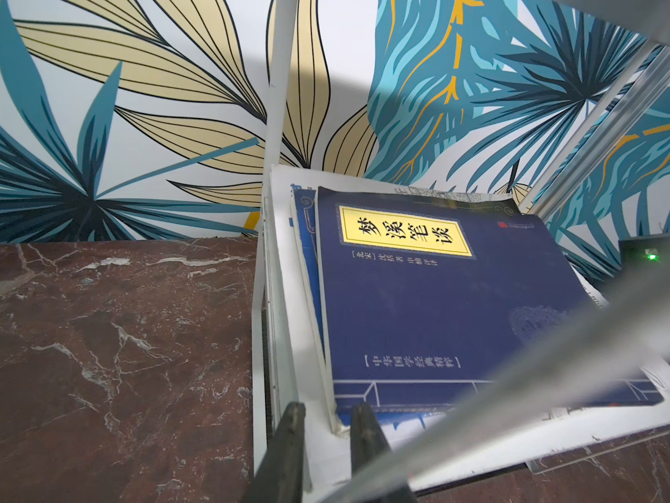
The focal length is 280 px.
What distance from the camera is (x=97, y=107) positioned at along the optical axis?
29.3 cm

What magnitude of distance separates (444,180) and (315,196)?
0.432 meters

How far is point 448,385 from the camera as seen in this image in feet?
0.442

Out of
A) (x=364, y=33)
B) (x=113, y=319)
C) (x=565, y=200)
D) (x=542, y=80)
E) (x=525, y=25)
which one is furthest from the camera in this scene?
(x=565, y=200)

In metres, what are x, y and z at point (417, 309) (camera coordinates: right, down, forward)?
(0.045, 0.030, 0.156)

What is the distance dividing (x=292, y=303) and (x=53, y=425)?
268mm

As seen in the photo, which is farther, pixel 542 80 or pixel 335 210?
pixel 542 80

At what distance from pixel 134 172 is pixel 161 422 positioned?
0.277m

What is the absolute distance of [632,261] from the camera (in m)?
0.279

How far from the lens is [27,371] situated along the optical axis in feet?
0.847

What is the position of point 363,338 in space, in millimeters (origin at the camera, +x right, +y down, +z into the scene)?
(13, 39, 138)

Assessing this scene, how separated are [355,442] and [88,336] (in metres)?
0.347

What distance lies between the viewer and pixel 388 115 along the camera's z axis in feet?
1.378

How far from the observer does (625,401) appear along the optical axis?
157 mm

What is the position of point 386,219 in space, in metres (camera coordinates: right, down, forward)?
(0.035, -0.021, 0.195)

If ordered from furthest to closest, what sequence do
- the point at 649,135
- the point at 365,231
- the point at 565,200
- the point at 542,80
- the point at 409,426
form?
the point at 565,200 > the point at 649,135 > the point at 542,80 > the point at 365,231 > the point at 409,426

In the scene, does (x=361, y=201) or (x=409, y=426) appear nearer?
(x=409, y=426)

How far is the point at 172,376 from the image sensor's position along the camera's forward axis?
288mm

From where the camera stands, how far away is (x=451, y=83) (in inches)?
16.56

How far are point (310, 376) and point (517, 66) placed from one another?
53.0cm

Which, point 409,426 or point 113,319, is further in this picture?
point 113,319

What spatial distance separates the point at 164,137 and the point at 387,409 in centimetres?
36.8

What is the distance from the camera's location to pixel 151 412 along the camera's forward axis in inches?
10.36
